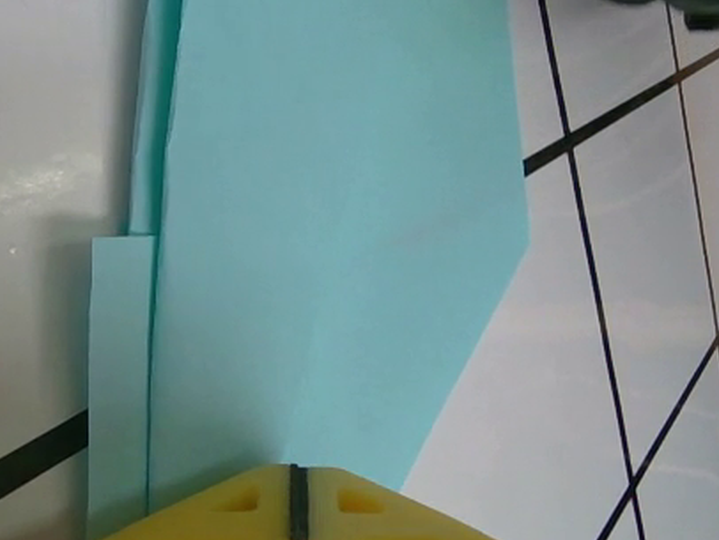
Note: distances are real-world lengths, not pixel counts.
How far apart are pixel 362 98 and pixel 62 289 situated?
0.06m

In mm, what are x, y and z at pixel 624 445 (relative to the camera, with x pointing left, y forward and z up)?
(-74, 206, -49)

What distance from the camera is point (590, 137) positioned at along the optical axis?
19.4 cm

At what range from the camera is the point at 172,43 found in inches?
3.47

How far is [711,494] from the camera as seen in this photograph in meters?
0.27

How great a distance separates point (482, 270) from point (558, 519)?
0.07m

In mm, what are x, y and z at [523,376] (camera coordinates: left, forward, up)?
(-36, 162, -24)

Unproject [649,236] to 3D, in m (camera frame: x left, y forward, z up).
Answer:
(-0.089, 0.227, 0.011)

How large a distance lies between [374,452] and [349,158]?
0.159ft

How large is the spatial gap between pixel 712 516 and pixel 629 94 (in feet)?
0.52

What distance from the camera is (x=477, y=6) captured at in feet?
0.48

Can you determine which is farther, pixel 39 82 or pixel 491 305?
pixel 491 305

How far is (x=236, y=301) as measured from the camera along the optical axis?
0.09 metres

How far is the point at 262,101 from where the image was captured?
9.9 cm

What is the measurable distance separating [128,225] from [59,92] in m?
0.02

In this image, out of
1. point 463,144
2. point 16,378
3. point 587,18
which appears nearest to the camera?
point 16,378

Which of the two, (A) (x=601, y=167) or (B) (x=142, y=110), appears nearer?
(B) (x=142, y=110)

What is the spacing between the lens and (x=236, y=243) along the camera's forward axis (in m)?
0.09

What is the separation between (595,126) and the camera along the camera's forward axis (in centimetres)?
19.7

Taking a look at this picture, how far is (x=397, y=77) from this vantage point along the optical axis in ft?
0.41

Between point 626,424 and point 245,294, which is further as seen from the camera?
point 626,424

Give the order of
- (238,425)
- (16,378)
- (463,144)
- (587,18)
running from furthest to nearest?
(587,18) > (463,144) > (238,425) > (16,378)

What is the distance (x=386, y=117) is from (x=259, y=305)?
0.144 ft
